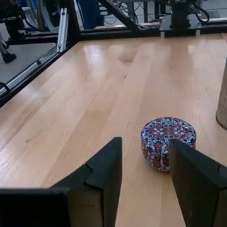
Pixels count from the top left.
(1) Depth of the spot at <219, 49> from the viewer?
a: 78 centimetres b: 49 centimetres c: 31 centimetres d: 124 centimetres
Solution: b
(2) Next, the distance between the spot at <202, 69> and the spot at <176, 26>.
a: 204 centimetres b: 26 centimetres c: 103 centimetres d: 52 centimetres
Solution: b
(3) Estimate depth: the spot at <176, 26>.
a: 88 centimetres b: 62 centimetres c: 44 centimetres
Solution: b
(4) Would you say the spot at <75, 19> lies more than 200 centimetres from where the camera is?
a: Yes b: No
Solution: b
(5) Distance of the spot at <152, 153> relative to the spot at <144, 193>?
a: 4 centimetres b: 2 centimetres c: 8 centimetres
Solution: a
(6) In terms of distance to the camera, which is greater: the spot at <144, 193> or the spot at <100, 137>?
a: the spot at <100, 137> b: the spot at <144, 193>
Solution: a
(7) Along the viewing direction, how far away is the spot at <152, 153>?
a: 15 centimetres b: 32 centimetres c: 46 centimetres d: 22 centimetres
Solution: d
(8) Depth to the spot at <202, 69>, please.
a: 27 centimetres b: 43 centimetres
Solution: b
